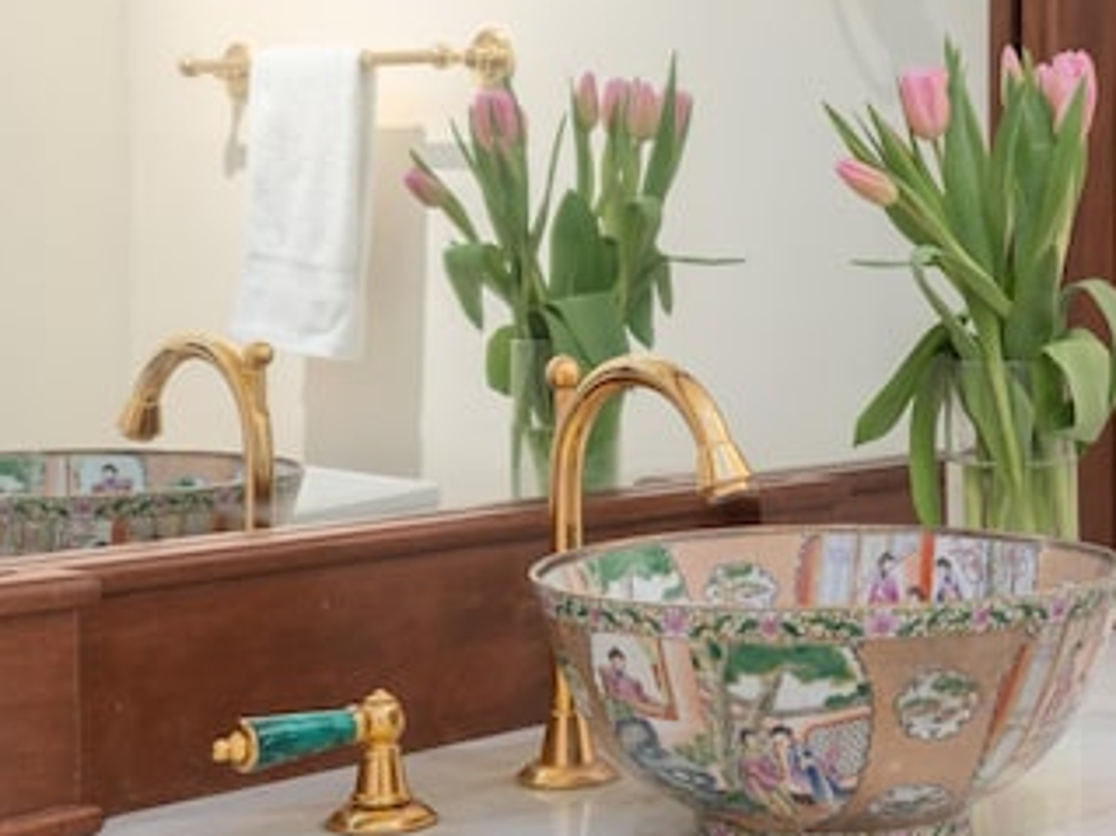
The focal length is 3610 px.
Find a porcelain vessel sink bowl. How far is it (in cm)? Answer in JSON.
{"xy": [827, 676], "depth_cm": 212.5}
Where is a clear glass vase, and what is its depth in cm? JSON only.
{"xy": [1005, 456], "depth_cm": 272.9}
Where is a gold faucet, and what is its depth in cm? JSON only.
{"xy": [564, 515], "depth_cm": 244.3}
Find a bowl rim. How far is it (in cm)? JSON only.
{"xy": [1019, 599], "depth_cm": 216.3}
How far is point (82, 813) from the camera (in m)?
2.263
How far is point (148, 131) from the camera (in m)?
2.379
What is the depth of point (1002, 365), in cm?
273.8
